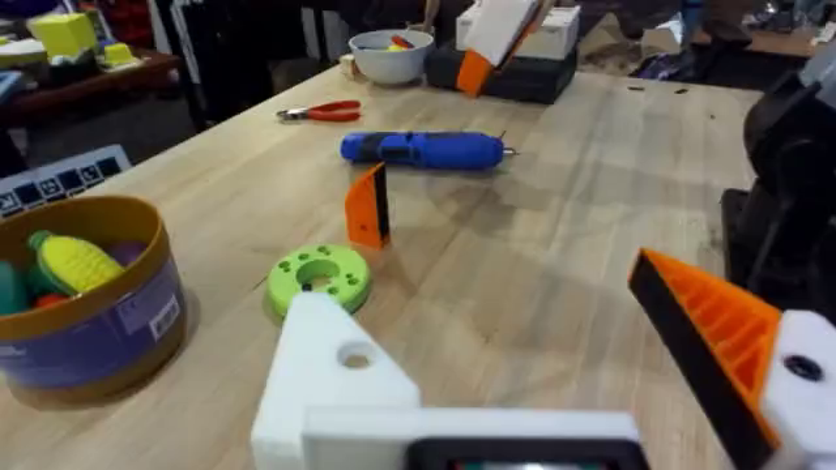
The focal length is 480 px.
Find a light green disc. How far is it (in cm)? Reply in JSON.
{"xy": [327, 268], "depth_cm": 43.2}
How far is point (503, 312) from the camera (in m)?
0.399
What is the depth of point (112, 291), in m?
0.297
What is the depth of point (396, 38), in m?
0.883
